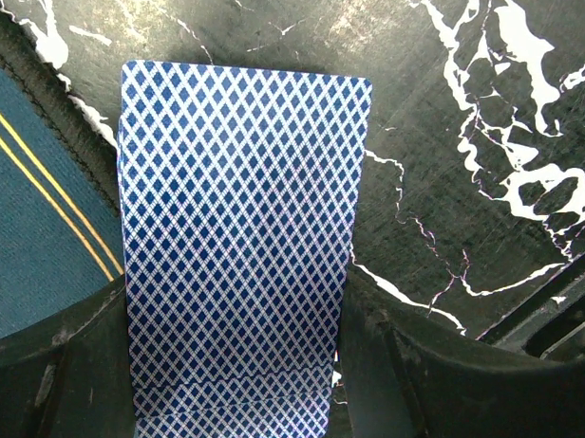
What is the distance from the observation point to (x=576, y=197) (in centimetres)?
16.5

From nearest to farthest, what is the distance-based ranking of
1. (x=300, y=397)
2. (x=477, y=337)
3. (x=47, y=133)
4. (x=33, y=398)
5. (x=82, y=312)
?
(x=33, y=398), (x=82, y=312), (x=47, y=133), (x=300, y=397), (x=477, y=337)

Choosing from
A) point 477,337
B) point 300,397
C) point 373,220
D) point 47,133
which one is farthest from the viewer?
point 477,337

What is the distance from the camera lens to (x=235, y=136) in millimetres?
101

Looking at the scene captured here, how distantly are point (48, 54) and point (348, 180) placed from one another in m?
0.092

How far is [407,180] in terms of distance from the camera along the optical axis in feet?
0.489

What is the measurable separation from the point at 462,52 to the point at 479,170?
1.64 inches

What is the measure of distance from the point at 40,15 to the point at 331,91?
8.2cm

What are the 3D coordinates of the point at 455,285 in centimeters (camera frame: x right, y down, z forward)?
(6.6, 2.7, 17.5)

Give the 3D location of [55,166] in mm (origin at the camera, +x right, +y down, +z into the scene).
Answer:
(-72, -16, 117)

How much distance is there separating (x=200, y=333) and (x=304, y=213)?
4.5cm

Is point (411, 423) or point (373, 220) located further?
point (373, 220)

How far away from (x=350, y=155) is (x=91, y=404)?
83 mm

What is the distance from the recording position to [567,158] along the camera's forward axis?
0.156 m

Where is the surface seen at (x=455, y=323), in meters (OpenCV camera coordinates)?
(0.070, 0.045, 0.185)

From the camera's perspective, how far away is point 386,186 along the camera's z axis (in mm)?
148

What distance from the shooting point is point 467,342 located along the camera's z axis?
83 mm

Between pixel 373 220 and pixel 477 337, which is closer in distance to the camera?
pixel 373 220

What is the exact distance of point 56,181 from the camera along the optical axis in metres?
0.120

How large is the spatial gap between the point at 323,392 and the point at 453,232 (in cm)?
7.7

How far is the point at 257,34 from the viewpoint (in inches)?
4.66

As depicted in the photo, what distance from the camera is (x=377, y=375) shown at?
0.234 ft

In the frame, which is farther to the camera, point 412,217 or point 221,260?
point 412,217
